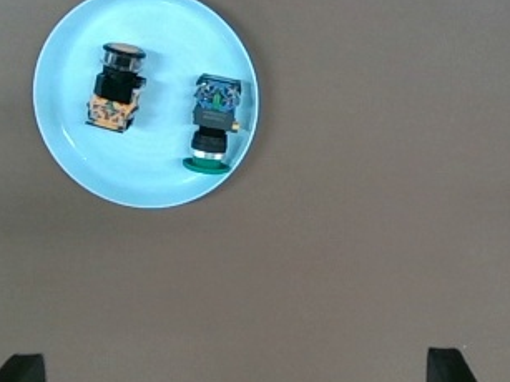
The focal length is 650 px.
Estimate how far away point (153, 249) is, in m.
0.571
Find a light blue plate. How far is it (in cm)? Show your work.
Location: (133, 166)
Edge pixels: (34, 97), (258, 97)
Apparent size = 258 - 34 = 224 px
Actual size ≈ 18.4 cm
Depth = focal length · actual size / apparent size = 650 · 18.4 / 224 = 53.4 cm
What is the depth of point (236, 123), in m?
0.524
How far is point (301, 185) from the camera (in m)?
0.557
